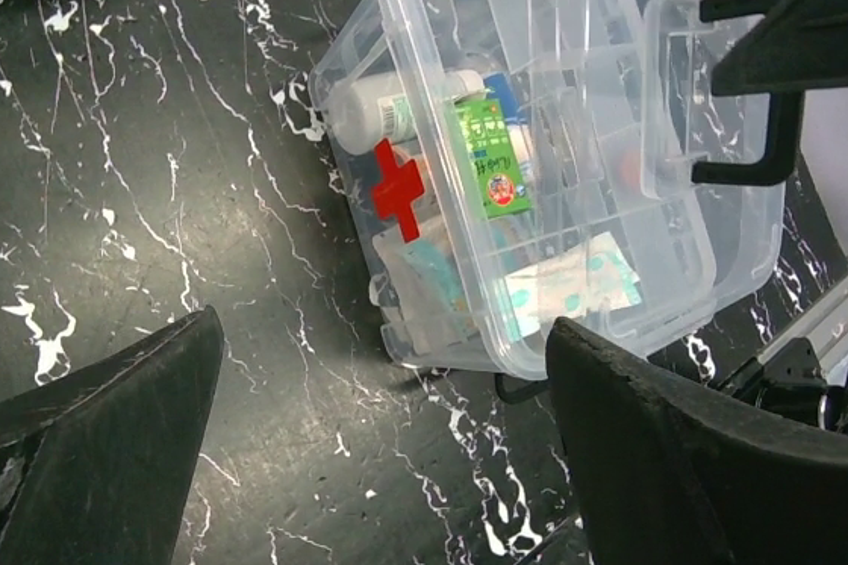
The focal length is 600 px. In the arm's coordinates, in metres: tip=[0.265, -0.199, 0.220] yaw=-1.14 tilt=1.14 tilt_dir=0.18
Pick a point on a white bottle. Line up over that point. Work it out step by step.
White bottle: at (370, 109)
Going straight down, the gripper lands at: (209, 356)
Offset right in the picture ≈ 0.063 m
Offset up in the picture ≈ 0.132 m
Picture right, in the arm's axes = (cos(yaw), sin(yaw)) = (cos(-1.14), sin(-1.14)) = (0.418, -0.909)
Picture up, in the arm's axes = (-sin(yaw), cos(yaw)) = (0.909, 0.418)
Move = offset right * picture right + offset up * picture up = 0.063 * (0.418, -0.909) + 0.132 * (0.909, 0.418) = (0.146, -0.002) m
New position = tip + move = (0.265, -0.199) + (0.146, -0.002) = (0.411, -0.201) m
Length of the move = sqrt(0.146^2 + (-0.002)^2) = 0.146 m
Already lined up (within 0.02 m)? 0.146 >= 0.02, so no
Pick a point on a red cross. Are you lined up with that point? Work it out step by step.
Red cross: at (400, 188)
Going straight down, the gripper lands at: (209, 356)
Offset right in the picture ≈ 0.079 m
Offset up in the picture ≈ 0.088 m
Picture right, in the arm's axes = (cos(yaw), sin(yaw)) = (cos(-1.14), sin(-1.14)) = (0.418, -0.909)
Picture up, in the arm's axes = (-sin(yaw), cos(yaw)) = (0.909, 0.418)
Move = offset right * picture right + offset up * picture up = 0.079 * (0.418, -0.909) + 0.088 * (0.909, 0.418) = (0.113, -0.035) m
New position = tip + move = (0.265, -0.199) + (0.113, -0.035) = (0.378, -0.234) m
Length of the move = sqrt(0.113^2 + (-0.035)^2) = 0.118 m
Lined up (within 0.02 m)? 0.118 >= 0.02, so no
